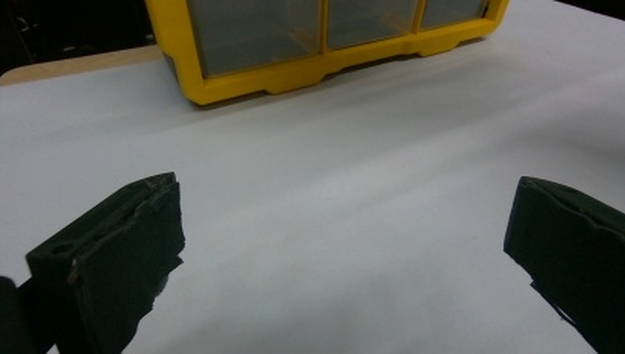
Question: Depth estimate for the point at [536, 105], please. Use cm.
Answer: 31.1cm

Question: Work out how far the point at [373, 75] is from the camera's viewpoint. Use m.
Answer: 0.346m

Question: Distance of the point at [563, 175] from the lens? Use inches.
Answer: 9.5in

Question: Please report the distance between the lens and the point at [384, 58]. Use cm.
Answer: 37.6cm

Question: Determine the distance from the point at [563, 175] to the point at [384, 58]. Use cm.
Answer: 21.6cm

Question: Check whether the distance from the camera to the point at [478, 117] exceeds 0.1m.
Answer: Yes

